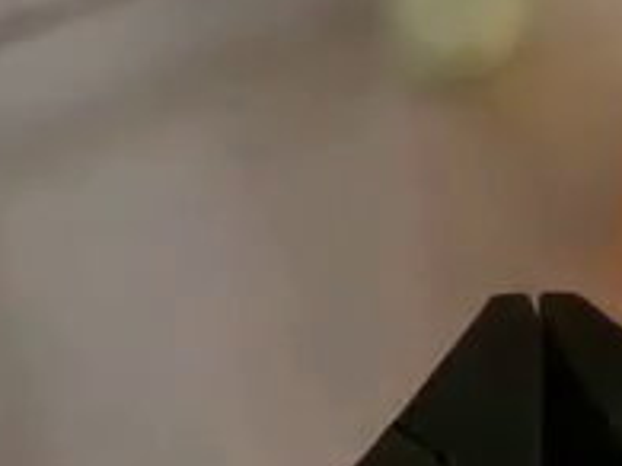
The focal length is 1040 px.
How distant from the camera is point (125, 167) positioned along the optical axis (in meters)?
0.154

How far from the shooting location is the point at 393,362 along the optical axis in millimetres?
139

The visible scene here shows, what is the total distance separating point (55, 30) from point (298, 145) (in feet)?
0.143

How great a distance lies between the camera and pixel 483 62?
15.2 centimetres

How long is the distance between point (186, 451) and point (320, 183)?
0.041 metres

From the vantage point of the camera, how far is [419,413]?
0.251 feet

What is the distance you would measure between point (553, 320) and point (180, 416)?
0.062 meters

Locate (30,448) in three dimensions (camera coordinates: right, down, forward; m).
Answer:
(-0.074, 0.057, 0.294)

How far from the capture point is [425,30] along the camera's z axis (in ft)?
0.488

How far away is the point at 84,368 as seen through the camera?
0.300 m

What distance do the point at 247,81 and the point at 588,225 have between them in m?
0.055

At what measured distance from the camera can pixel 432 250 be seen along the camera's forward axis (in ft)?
0.472

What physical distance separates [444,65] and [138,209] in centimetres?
4.9

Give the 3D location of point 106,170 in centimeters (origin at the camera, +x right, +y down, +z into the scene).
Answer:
(-2.9, -0.9, 15.4)

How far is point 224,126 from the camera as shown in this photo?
0.508 ft

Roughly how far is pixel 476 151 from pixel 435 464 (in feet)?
0.279

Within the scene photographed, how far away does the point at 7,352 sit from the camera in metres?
0.305

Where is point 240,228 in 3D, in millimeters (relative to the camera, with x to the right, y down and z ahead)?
(-9, -1, 149)
